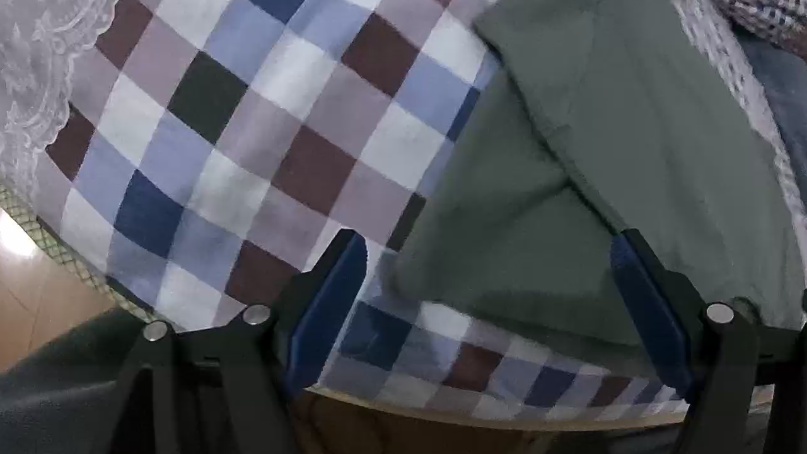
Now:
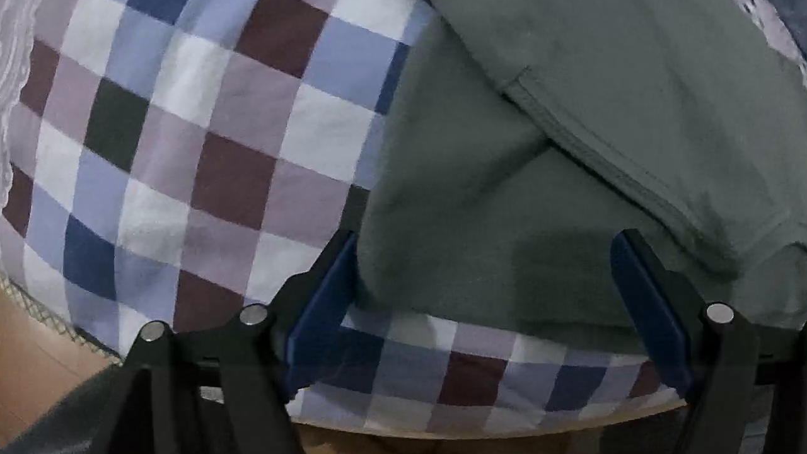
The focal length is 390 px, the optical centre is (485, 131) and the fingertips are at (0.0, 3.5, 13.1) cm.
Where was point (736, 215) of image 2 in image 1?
[699, 266]
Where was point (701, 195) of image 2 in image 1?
[673, 246]
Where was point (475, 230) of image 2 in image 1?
[502, 243]
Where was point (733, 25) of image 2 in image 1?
[718, 107]
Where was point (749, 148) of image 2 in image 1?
[717, 214]
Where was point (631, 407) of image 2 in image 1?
[589, 416]
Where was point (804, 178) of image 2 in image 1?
[760, 247]
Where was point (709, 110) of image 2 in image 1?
[690, 177]
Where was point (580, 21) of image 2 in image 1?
[604, 92]
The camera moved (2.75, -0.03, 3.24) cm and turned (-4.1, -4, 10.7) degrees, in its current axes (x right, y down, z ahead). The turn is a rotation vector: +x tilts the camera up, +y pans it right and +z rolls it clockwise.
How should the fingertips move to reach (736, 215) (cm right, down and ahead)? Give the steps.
Same point in image 1: (699, 266)
Lens distortion: too large to triangulate
Estimated depth: about 15.6 cm
Right of the camera: about 12.1 cm
Down from the camera: about 4.0 cm
Offset = (right, down, depth) - fingertips = (12.1, 4.0, 15.6) - (0.0, 3.5, 13.1) = (12.1, 0.5, 2.5) cm
If I closed now, would that point be between the fingertips? no
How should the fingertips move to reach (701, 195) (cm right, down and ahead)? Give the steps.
Same point in image 1: (673, 246)
Lens distortion: too large to triangulate
Estimated depth: about 14.8 cm
Right of the camera: about 9.3 cm
Down from the camera: about 2.8 cm
Offset = (right, down, depth) - fingertips = (9.3, 2.8, 14.8) - (0.0, 3.5, 13.1) = (9.3, -0.7, 1.7) cm
If I closed now, would that point be between the fingertips? no
